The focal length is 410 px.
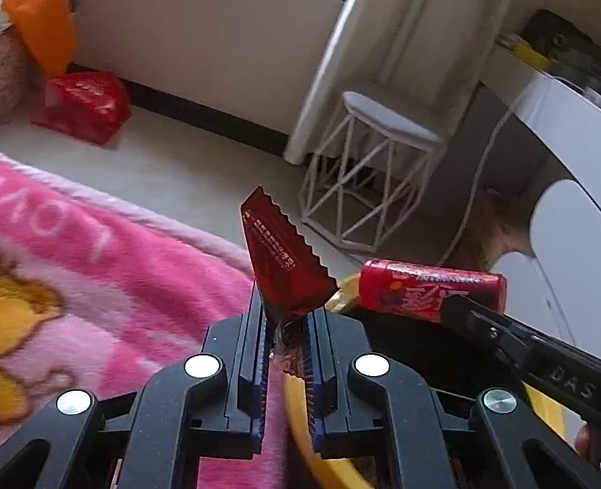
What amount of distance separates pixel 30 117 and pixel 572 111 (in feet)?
5.296

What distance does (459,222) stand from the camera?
1537mm

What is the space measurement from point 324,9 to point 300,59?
19.8 cm

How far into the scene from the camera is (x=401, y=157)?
1.205 meters

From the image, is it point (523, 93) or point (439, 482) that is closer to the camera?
point (439, 482)

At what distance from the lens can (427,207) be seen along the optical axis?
1533 millimetres

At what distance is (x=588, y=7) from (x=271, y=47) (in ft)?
3.878

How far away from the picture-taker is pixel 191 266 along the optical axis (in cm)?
33.4

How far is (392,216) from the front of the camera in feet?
4.311

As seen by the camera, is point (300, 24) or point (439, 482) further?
point (300, 24)

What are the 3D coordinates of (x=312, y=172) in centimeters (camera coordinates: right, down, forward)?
(3.8, -21.6, 122.8)

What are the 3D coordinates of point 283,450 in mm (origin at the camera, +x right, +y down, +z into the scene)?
(-10, 143, 259)

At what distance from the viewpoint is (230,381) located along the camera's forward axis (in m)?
0.081

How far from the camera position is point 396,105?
1.114 metres

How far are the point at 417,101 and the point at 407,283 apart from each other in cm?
115.5

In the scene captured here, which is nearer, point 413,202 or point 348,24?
point 348,24

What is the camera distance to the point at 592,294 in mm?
553
